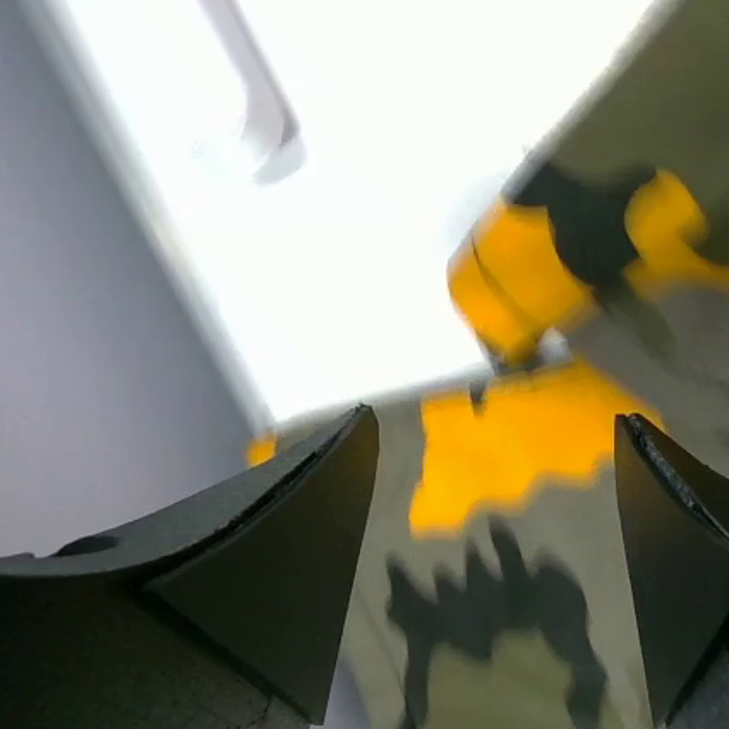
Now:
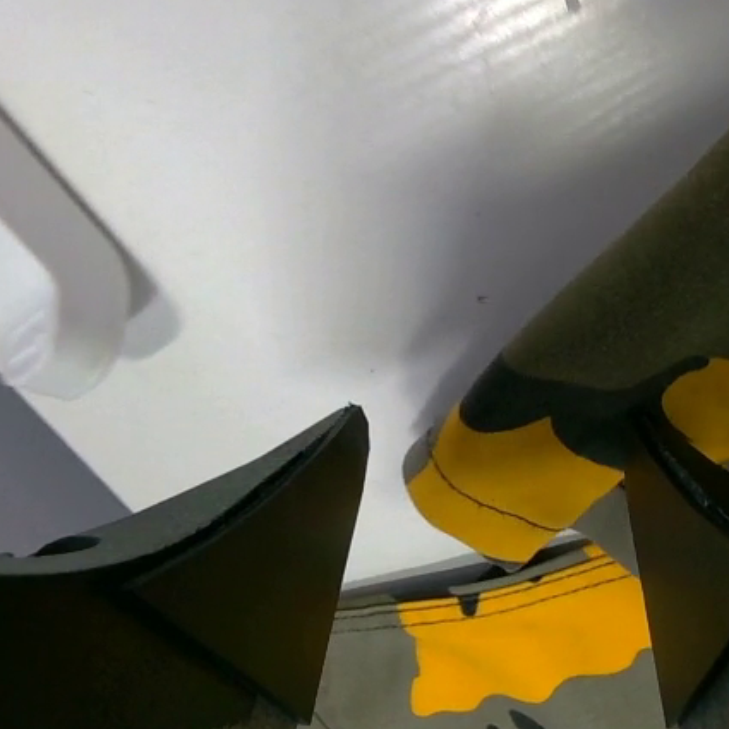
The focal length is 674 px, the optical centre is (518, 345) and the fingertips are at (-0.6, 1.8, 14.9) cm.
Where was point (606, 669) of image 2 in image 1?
[573, 469]
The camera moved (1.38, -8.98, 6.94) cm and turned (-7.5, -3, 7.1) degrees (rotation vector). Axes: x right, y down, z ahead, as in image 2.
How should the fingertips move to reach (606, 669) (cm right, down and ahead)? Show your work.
Match in image 1: (573, 469)
Lens distortion: small
Corrected for the turn = (573, 469) rotated by (7.5, 3, -7.1) degrees = (617, 370)
Shift in y = 370 - 669 = -299 px
Pixels from centre = 370 - 345 = 25 px
Depth = (focal length * move down - pixels from centre * move ahead) / shift = (674 * (-8.98) - 25 * 6.94) / (-299) = (-6052.52 - 173.5) / (-299) = -6226.02 / (-299) = 20.8 cm
Right of the camera = (x - centre x) * depth / focal length = (606 - 518) * 20.8 / 674 = 2.7 cm
Down from the camera = (y - centre y) * depth / focal length = (669 - 345) * 20.8 / 674 = 10.0 cm
From the fingertips = (right, down, depth) - fingertips = (2.7, 10.0, 20.8) - (-0.6, 1.8, 14.9) = (3.3, 8.2, 5.9) cm
Between the fingers? no
